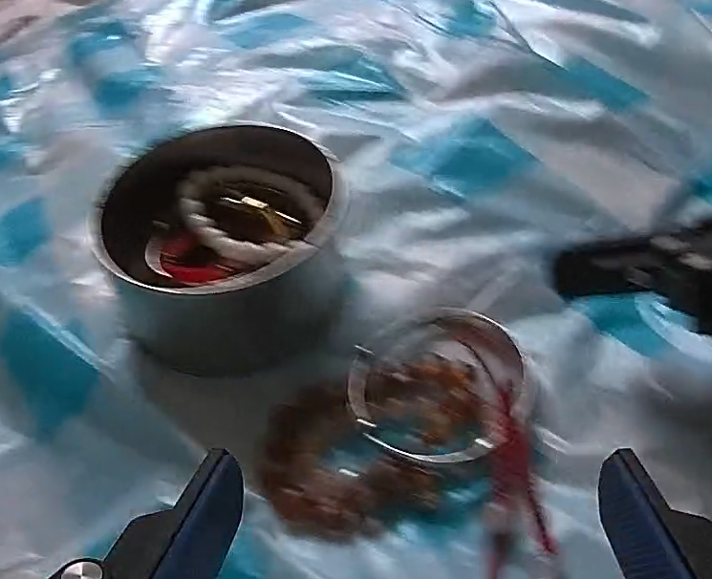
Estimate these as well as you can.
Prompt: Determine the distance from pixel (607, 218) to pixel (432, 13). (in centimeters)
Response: 22.9 cm

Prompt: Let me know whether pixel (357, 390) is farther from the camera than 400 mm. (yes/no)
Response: no

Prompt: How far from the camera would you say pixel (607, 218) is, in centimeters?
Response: 25.4 cm

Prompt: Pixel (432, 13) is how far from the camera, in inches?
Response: 15.6 in

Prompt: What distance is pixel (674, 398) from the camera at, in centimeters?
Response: 18.4 cm

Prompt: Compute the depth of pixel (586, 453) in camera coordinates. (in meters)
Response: 0.178 m

